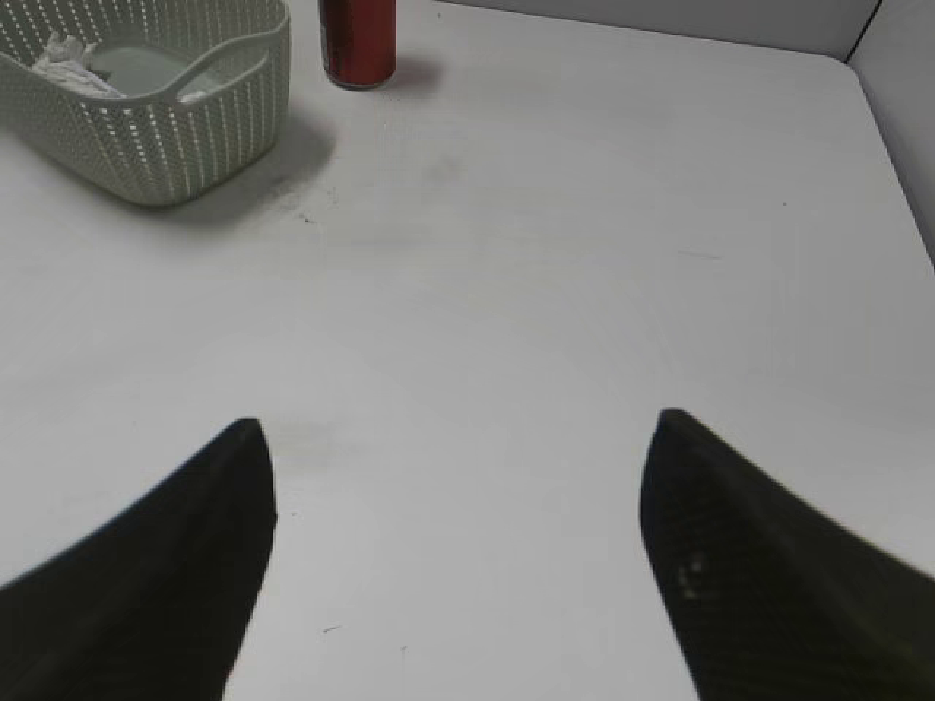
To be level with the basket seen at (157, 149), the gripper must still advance 290 millimeters.
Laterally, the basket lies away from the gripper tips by 156 millimeters left.
